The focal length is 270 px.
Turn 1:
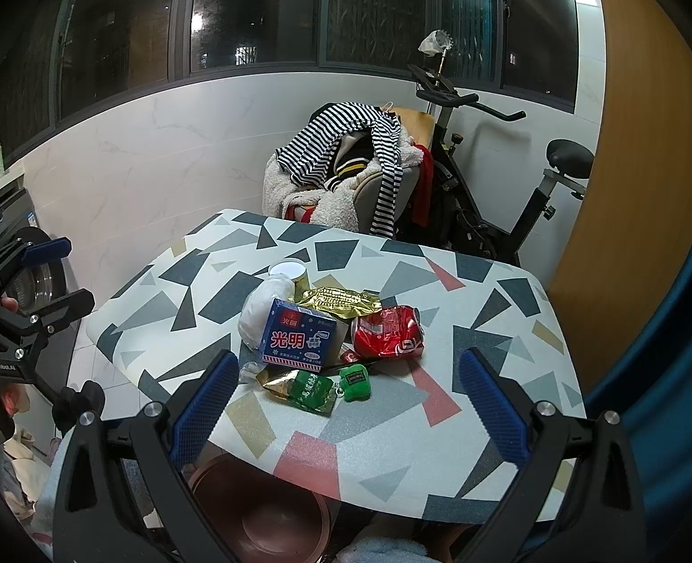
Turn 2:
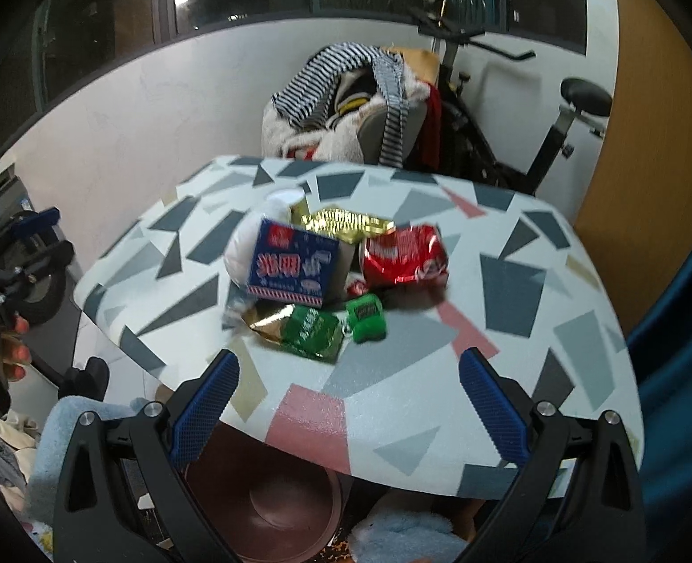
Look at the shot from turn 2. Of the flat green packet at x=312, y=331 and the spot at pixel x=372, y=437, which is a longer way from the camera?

flat green packet at x=312, y=331

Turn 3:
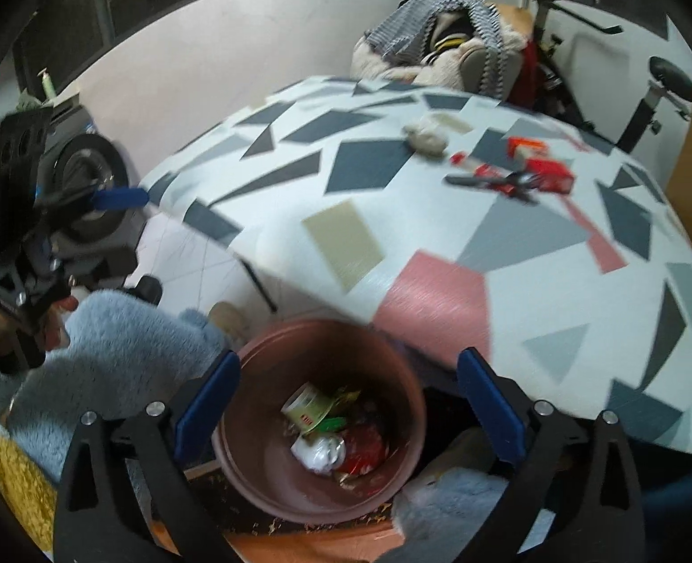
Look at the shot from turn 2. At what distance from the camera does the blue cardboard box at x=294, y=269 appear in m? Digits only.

0.278

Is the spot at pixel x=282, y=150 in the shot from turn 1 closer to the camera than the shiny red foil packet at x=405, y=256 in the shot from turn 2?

No.

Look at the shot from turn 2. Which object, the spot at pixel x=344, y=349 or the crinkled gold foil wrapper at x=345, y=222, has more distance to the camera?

crinkled gold foil wrapper at x=345, y=222

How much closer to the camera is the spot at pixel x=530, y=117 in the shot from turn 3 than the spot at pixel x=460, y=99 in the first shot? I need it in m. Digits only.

0.341

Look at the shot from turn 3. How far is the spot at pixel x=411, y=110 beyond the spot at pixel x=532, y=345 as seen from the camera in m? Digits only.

0.252

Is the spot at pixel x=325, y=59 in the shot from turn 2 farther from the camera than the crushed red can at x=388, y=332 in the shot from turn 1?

Yes.

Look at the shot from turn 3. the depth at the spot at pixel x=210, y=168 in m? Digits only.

0.351

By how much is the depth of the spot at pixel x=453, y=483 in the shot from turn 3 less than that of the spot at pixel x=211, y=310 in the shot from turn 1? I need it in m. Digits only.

0.211

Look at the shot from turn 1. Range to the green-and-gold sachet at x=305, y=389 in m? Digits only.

0.336

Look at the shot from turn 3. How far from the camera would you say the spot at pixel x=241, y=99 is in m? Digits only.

0.950

